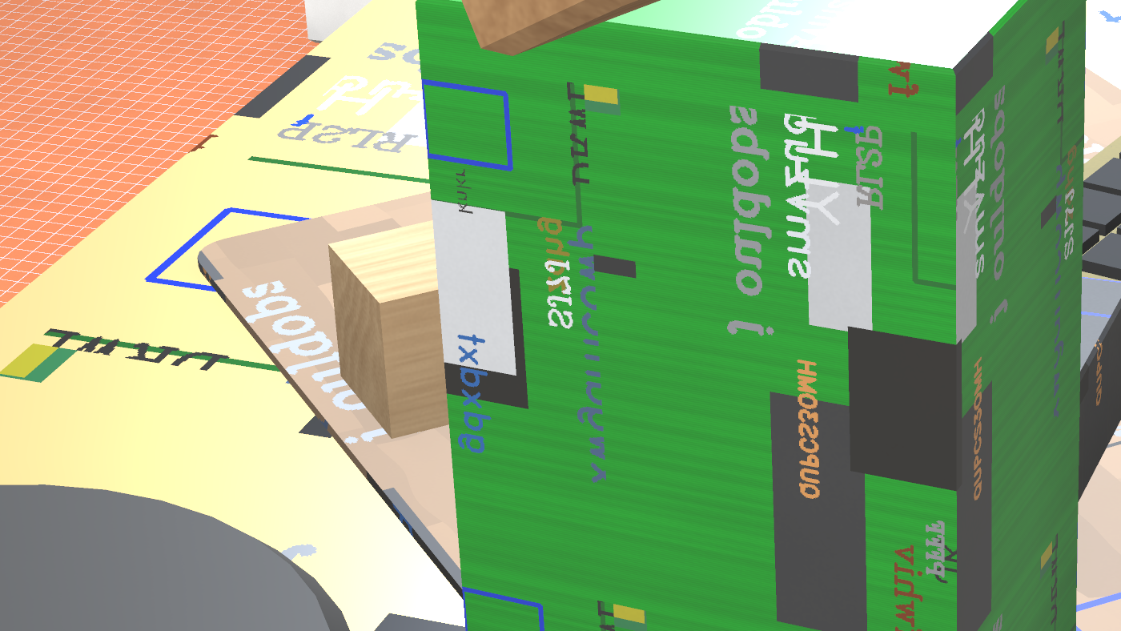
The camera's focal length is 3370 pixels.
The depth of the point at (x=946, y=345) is 55.7 cm.
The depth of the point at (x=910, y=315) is 55.7 cm.
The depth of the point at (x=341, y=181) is 88.8 cm.
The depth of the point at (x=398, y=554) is 71.6 cm.
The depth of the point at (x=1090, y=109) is 89.7 cm.
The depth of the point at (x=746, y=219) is 56.4 cm.
